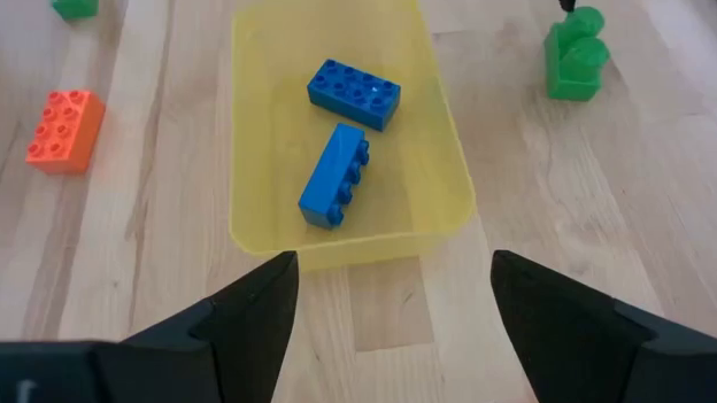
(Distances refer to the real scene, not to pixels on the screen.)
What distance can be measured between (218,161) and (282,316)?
21.4 centimetres

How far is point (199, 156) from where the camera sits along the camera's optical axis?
0.918 feet

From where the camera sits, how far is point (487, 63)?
30.6 centimetres

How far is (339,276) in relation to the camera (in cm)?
23.9

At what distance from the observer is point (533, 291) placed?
0.276 ft

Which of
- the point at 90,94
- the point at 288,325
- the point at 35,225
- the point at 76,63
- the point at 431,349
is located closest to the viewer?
the point at 288,325

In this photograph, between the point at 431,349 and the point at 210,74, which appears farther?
the point at 210,74

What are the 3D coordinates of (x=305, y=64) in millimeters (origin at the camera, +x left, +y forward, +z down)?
(43, 301, -111)

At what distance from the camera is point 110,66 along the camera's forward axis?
322 millimetres

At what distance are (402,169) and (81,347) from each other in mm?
243

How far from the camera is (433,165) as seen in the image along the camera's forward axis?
268 mm

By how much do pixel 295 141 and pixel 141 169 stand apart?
0.12 metres

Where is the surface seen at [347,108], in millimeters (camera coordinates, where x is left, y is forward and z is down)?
(8, 274, -68)

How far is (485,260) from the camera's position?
0.24m

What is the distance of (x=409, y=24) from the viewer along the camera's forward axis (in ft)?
0.87

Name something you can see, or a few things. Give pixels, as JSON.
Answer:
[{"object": "yellow bin", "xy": [449, 165]}]

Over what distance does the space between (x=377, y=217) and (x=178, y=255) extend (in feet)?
0.45

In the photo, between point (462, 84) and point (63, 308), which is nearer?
point (63, 308)
